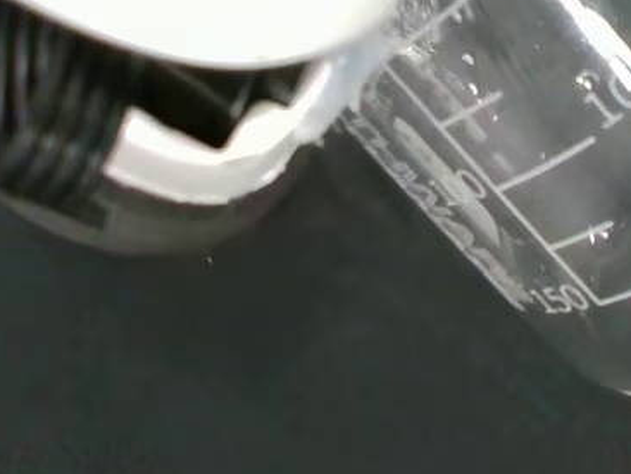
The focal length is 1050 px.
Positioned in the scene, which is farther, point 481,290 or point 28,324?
point 481,290

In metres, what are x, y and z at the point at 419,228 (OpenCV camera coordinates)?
(0.029, -0.002, 0.290)

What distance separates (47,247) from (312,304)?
68mm

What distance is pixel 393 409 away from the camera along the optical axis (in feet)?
0.90

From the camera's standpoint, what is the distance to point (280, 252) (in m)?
0.28

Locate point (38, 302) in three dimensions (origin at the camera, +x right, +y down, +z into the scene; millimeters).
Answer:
(-67, 16, 260)

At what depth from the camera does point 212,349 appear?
0.27 meters

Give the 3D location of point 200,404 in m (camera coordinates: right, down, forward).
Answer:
(-0.029, 0.042, 0.264)

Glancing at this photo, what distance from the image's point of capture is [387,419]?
275 mm

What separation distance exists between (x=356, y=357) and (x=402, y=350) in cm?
1.3

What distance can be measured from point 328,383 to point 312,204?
0.159 ft

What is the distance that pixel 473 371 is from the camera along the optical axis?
0.931 feet

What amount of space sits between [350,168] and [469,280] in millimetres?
45

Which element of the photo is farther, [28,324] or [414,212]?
[414,212]

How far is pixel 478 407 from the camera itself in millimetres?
282

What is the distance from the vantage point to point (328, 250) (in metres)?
0.28

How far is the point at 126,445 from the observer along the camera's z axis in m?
0.26

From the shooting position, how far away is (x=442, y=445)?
277 mm

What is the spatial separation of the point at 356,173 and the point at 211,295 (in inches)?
2.09

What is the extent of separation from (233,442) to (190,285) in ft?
0.14
